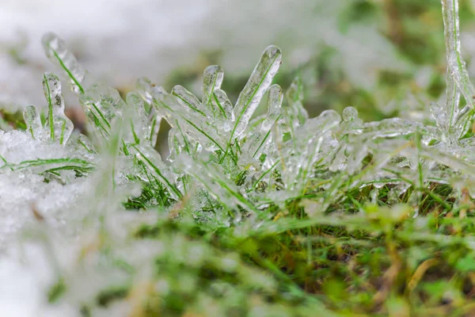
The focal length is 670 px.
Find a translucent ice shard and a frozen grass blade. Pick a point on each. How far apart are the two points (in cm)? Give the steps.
Translucent ice shard: at (256, 88), depth ≈ 27.5 cm
Frozen grass blade: at (56, 110), depth ≈ 27.7 cm
Gap across the image ≈ 8.3 cm
Depth gap = 27.7 - 27.5 = 0.2 cm
Straight-line distance = sqrt(gap across the image^2 + depth gap^2) = sqrt(8.3^2 + 0.2^2) = 8.3 cm
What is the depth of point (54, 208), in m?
0.24
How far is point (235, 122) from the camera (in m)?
0.28
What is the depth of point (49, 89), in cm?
27.2
